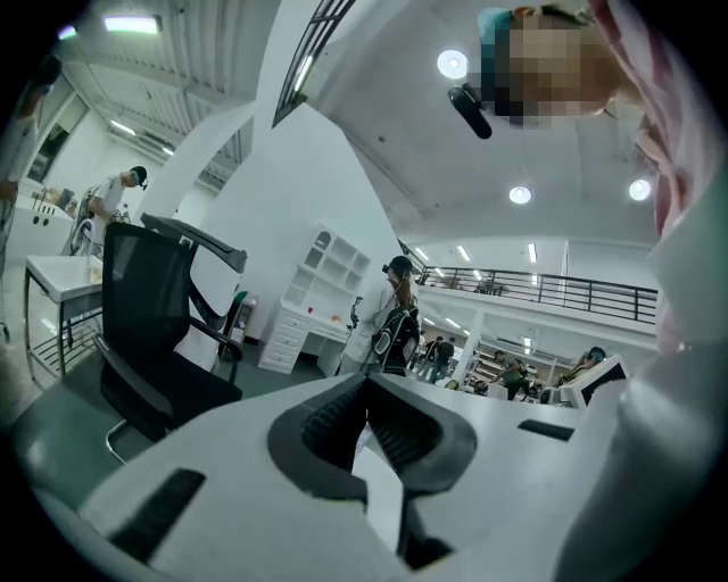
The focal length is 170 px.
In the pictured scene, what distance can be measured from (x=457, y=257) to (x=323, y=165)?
6.865 m

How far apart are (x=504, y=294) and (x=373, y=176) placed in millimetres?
6117

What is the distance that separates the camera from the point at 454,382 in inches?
141.66

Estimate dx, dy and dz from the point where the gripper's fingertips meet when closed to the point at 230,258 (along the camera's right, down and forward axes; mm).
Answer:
(-755, -228, 710)

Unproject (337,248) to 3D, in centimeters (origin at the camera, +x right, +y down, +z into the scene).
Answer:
(-36.3, -58.6, 238.4)

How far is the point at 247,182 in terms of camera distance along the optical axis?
171.1cm

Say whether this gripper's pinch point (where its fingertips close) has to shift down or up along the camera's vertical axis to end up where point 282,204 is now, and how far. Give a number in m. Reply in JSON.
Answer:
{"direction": "up", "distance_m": 1.178}

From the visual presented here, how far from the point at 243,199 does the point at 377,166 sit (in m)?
5.163

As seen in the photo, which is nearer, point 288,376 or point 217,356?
point 217,356

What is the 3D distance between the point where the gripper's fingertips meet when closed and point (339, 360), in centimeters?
228.5

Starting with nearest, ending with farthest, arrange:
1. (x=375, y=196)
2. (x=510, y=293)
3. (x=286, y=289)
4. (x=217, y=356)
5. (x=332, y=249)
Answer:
1. (x=217, y=356)
2. (x=286, y=289)
3. (x=332, y=249)
4. (x=375, y=196)
5. (x=510, y=293)

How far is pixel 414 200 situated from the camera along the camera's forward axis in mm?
6210

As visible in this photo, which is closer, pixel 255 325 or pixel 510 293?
pixel 255 325

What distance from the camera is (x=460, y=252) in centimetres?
664.3

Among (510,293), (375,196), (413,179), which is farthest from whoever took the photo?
(413,179)

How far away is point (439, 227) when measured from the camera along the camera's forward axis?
6281 millimetres

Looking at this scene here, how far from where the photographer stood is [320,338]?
259.4cm

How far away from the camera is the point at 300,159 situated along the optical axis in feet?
6.582

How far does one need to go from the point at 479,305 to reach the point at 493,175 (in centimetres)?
376.1

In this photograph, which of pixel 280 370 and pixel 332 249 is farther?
pixel 332 249

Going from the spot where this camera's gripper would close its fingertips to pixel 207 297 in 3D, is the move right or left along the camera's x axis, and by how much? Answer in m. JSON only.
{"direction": "left", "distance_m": 0.834}

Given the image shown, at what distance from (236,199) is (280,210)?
58.3 cm

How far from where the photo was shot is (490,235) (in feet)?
15.944

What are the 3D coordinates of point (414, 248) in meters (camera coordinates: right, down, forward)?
(2.274, -1.812, 7.253)

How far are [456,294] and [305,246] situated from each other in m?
4.351

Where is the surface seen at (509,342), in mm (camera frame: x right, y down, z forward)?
(5204, 1903, 4875)

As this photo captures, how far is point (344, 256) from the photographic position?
245.7 centimetres
